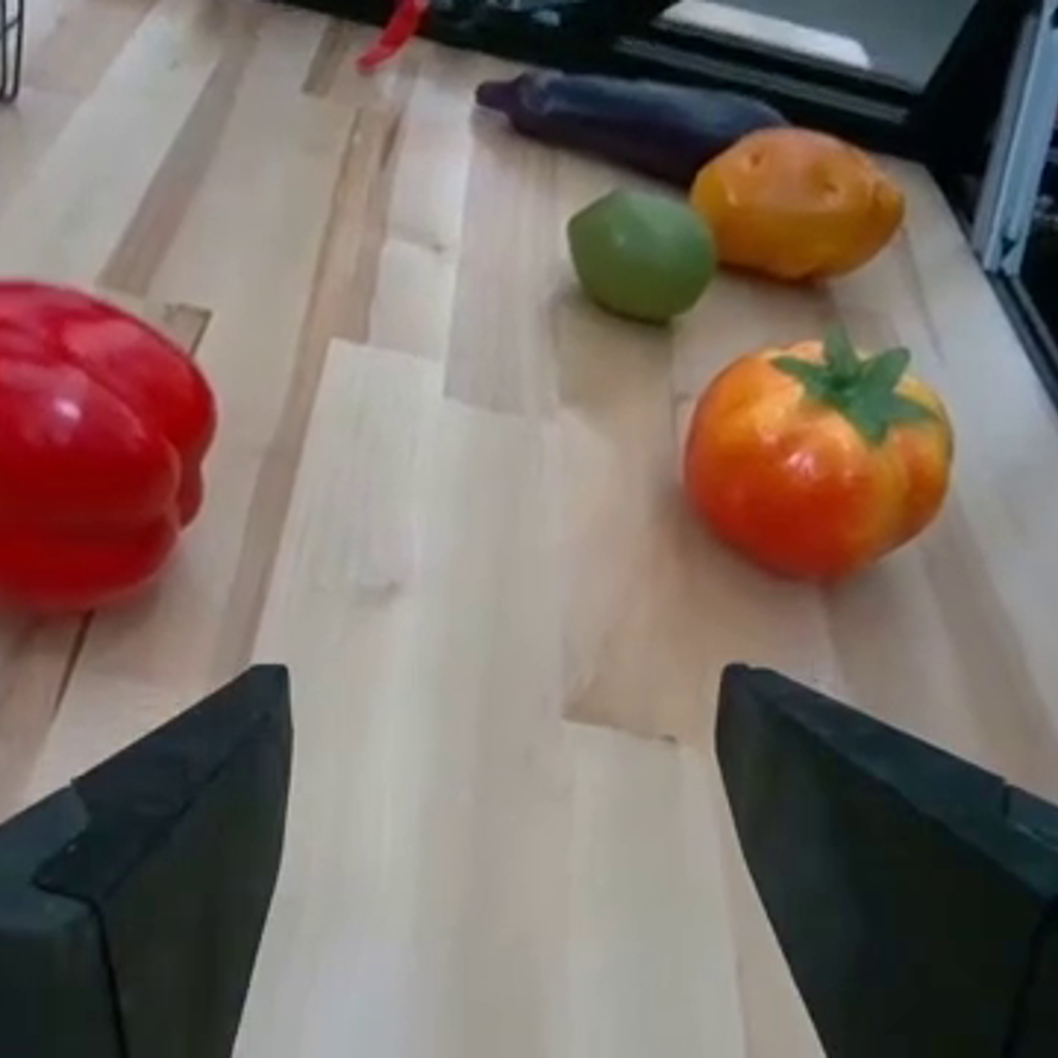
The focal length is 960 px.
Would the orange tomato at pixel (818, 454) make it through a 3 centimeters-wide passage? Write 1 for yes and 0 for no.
0
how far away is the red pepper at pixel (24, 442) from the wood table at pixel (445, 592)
About 12.8 centimeters
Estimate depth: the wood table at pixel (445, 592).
About 28.7 centimeters
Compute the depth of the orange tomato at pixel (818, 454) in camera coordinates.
About 27.9 centimeters
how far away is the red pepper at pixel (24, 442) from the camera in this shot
About 20.7 centimeters
